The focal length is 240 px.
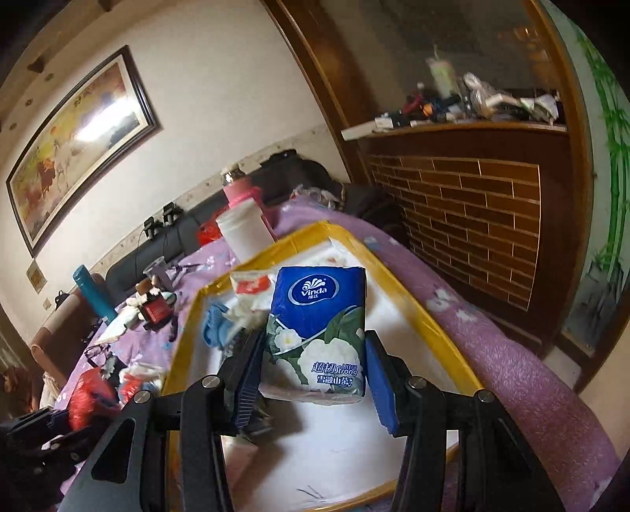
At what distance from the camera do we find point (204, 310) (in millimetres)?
334

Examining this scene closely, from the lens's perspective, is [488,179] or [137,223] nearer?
[488,179]

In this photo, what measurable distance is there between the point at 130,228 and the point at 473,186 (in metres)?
2.15

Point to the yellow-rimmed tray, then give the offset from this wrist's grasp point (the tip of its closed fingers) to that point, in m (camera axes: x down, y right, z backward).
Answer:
(425, 315), offset (-0.010, 0.069, -0.006)

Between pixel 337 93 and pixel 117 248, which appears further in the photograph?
pixel 117 248

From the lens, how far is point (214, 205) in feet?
4.90

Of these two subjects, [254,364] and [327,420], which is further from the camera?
[327,420]

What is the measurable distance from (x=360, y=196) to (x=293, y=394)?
119.8cm

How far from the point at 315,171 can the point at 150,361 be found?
1508 mm

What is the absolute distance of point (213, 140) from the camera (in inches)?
58.21

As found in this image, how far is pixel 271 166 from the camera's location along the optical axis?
5.074 feet

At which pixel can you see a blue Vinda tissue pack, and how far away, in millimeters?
[319, 331], 111 millimeters

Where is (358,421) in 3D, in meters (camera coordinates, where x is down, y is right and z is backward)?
(0.101, 0.032, -0.139)

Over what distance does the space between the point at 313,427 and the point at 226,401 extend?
4.22 inches

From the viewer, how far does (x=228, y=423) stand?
0.06 metres

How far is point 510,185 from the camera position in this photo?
1.573ft

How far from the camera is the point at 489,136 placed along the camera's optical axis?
0.46 meters

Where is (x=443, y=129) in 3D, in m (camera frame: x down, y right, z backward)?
(-0.456, 0.424, -0.593)

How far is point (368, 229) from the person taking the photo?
1.208 ft
